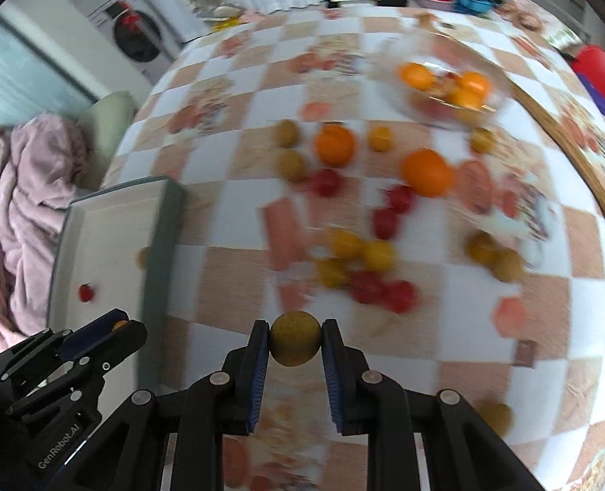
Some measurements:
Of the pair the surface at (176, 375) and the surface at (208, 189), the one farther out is the surface at (208, 189).
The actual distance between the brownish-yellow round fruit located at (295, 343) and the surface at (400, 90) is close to 0.21 m.
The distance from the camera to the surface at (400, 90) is 0.19 m.
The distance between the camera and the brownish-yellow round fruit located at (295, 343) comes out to 0.11 m.
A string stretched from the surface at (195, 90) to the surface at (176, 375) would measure 0.37 m.
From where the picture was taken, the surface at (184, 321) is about 0.20 m away.
